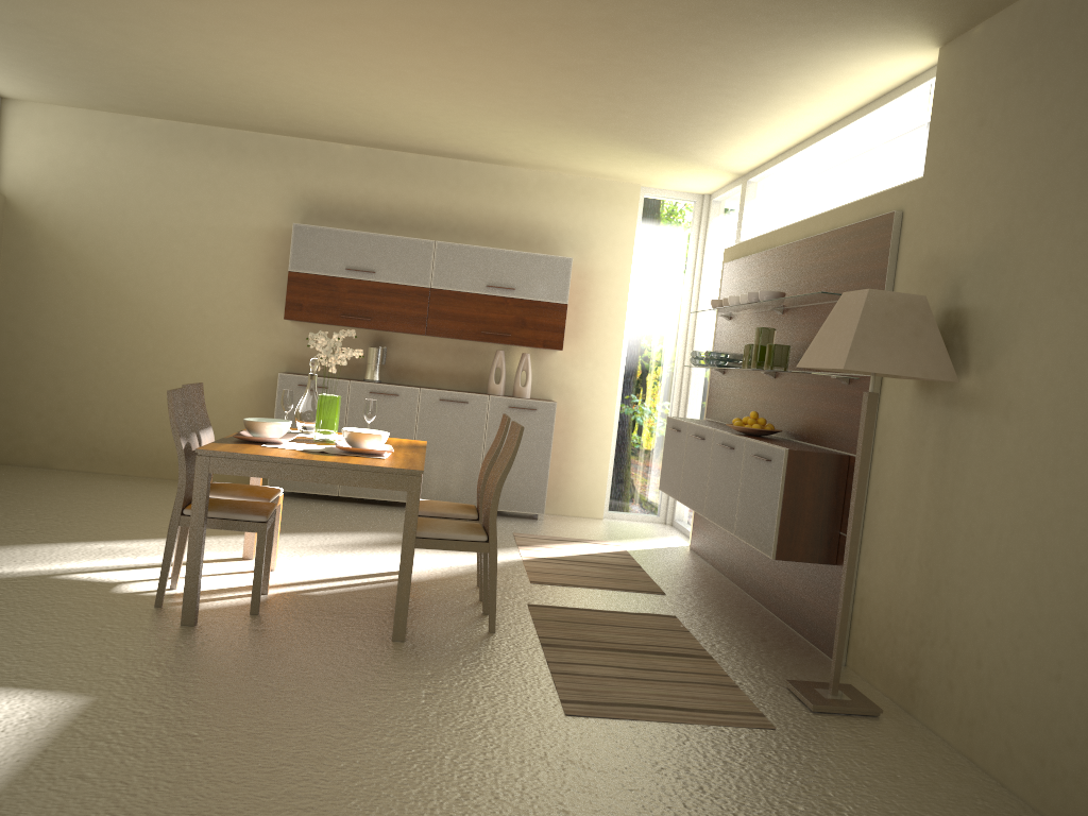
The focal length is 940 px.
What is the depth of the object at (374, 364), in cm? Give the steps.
Edges: (377, 346), (373, 381)
True size: about 29.9 cm
Size in pixels = sqrt((377 - 373)^2 + (381 - 346)^2) = 35 px
Distance = focal length * true size / size in pixels = 940 * 29.9 / 35 = 803.0 cm
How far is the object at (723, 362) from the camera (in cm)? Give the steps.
Edges: (704, 363), (742, 361)
True size: about 26.6 cm
Size in pixels = sqrt((742 - 704)^2 + (363 - 361)^2) = 38 px
Distance = focal length * true size / size in pixels = 940 * 26.6 / 38 = 658.0 cm
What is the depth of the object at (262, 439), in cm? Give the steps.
Edges: (233, 435), (296, 437)
True size: about 31.0 cm
Size in pixels = sqrt((296 - 233)^2 + (437 - 435)^2) = 63 px
Distance = focal length * true size / size in pixels = 940 * 31.0 / 63 = 462.5 cm
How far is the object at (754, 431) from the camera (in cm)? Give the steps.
Edges: (726, 425), (781, 431)
True size: about 34.1 cm
Size in pixels = sqrt((781 - 726)^2 + (431 - 425)^2) = 55 px
Distance = focal length * true size / size in pixels = 940 * 34.1 / 55 = 582.8 cm
